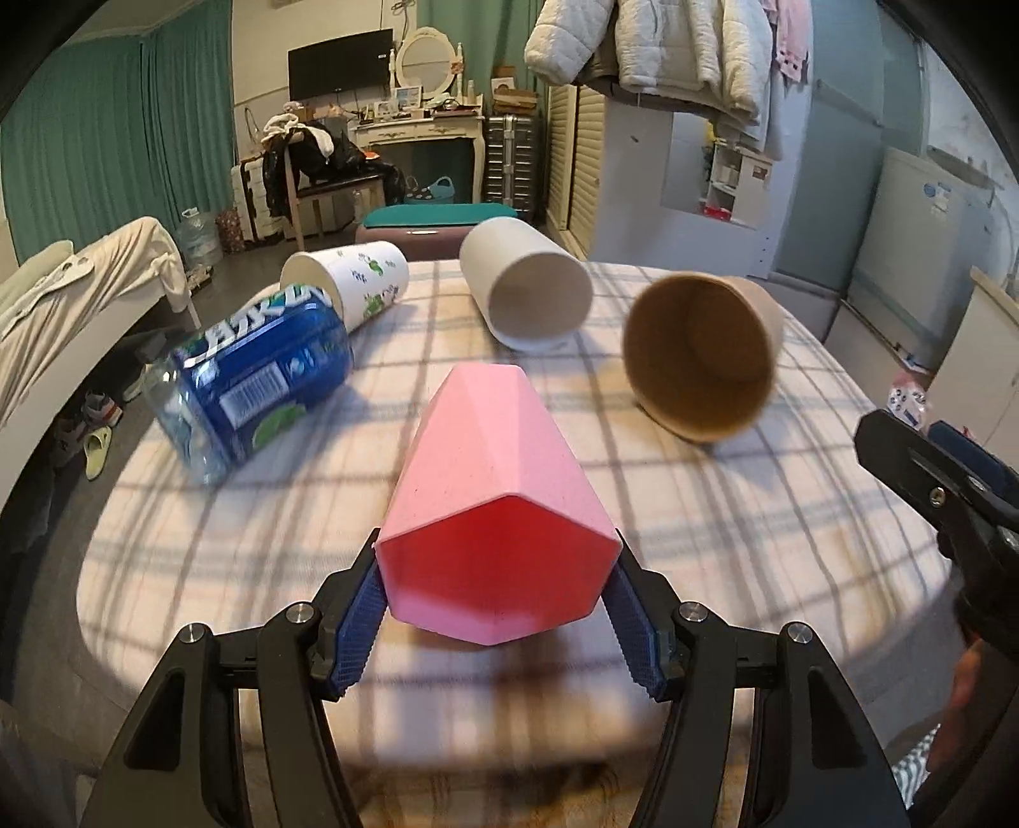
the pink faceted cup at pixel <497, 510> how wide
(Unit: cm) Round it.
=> 6 cm.
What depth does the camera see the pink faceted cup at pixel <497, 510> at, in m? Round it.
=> 0.09 m.
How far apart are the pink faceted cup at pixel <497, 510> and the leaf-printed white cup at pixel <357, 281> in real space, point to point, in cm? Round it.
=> 21 cm.
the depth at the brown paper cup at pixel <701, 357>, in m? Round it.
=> 0.24 m.
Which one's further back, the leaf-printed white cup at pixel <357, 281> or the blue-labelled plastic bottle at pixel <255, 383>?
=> The leaf-printed white cup.
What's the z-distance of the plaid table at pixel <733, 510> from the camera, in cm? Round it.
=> 16 cm.
